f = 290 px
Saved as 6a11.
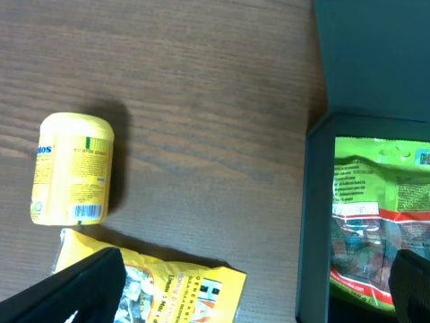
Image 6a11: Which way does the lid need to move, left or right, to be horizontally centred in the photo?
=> left
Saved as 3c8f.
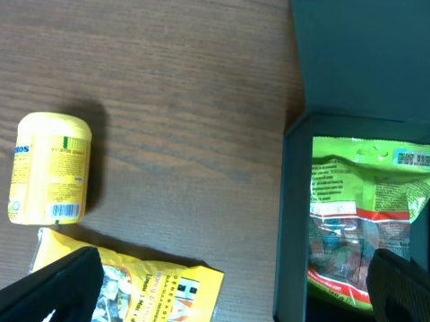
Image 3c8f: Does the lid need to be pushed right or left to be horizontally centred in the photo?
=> left
